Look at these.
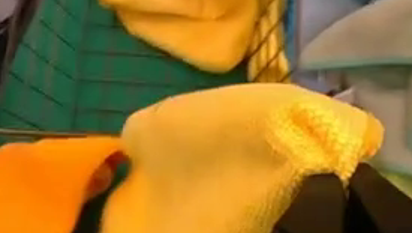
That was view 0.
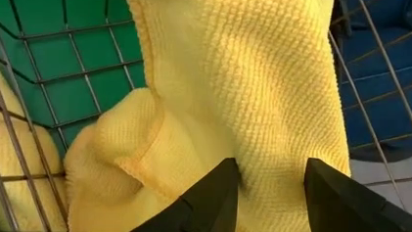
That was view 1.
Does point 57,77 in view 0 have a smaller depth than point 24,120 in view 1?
no
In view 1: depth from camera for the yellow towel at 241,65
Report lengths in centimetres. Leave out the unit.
9.8
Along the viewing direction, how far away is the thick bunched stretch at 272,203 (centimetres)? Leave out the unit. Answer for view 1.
10.6
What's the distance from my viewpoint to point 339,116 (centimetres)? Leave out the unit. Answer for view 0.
10.8
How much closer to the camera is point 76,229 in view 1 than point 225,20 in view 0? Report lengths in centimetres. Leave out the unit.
31.2
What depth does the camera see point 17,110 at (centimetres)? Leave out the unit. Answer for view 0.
47.4
